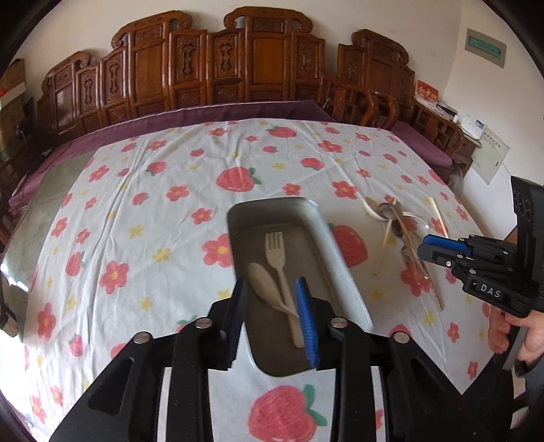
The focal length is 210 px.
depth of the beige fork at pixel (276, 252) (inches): 10.8
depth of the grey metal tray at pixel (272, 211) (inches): 11.5
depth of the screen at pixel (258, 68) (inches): 36.6
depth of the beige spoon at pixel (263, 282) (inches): 9.2
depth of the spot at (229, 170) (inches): 15.7
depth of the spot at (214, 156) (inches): 17.0
